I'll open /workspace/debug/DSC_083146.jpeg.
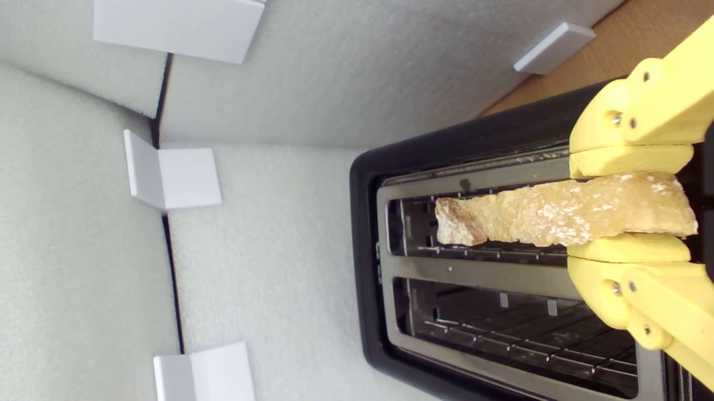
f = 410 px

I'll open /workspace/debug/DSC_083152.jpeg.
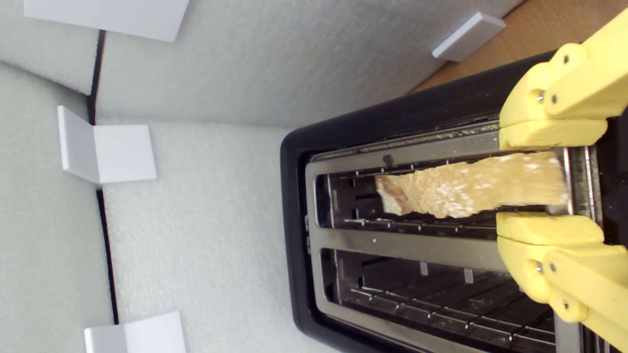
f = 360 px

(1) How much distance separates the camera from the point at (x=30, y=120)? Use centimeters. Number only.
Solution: 34
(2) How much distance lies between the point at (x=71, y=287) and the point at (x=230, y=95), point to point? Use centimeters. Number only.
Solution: 28
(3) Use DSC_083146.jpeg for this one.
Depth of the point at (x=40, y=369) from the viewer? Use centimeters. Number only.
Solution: 27
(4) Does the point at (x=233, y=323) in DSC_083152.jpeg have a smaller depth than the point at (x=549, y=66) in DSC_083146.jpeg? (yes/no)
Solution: yes
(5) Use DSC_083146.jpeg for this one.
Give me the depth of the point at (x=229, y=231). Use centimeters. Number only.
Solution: 48
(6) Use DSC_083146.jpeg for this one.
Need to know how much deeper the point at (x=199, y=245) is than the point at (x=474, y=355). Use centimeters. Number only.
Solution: 13
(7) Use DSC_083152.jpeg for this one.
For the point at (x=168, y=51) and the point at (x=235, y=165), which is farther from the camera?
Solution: point at (x=235, y=165)
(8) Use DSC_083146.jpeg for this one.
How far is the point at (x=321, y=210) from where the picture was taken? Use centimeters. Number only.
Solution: 55
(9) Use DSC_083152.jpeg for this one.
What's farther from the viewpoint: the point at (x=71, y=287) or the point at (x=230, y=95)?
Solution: point at (x=230, y=95)
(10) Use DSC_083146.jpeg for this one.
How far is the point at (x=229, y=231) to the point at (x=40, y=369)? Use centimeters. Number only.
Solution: 24
